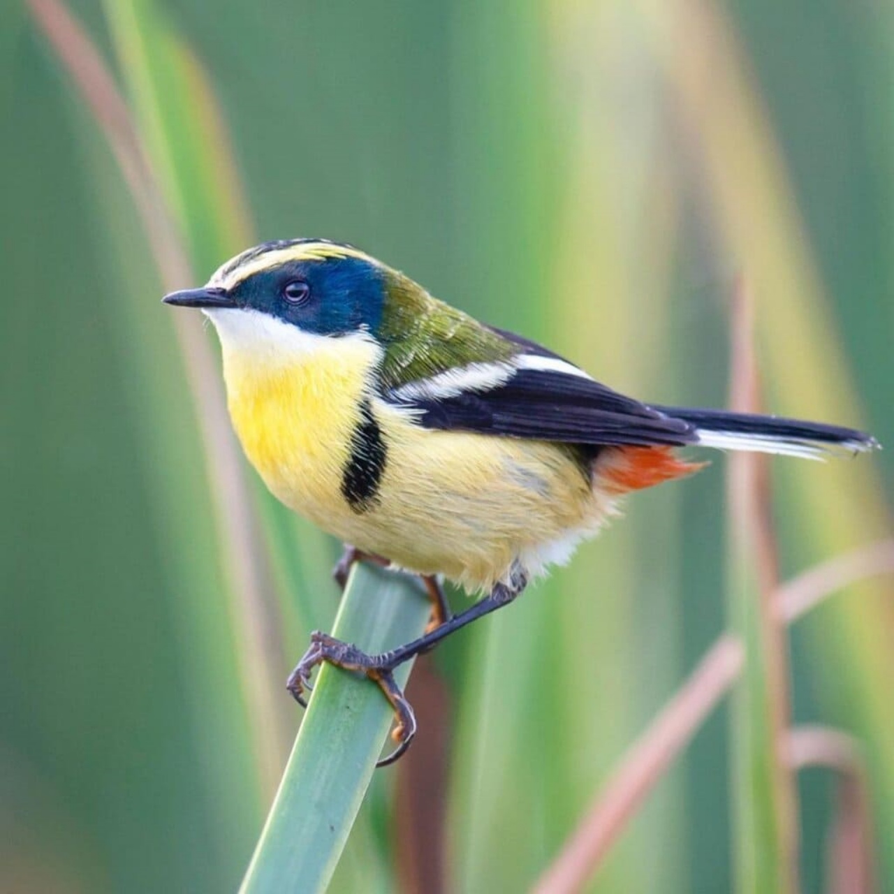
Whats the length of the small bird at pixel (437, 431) 10.1 centimetres
